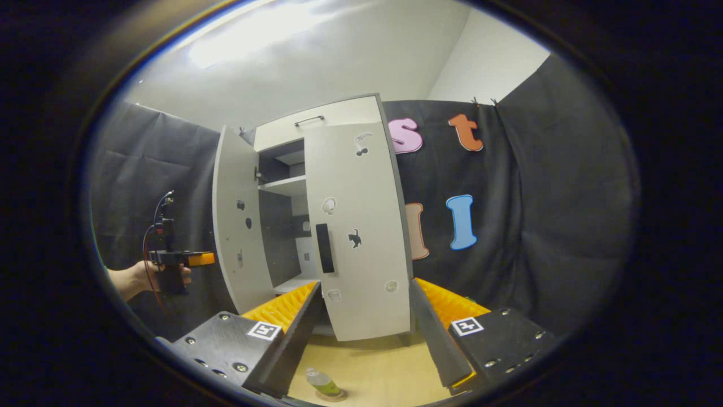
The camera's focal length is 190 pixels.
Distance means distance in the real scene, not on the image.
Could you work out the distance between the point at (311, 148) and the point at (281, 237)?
16.9 in
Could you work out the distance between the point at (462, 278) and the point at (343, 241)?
29.9 in
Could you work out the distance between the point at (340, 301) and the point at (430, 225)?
23.1 in
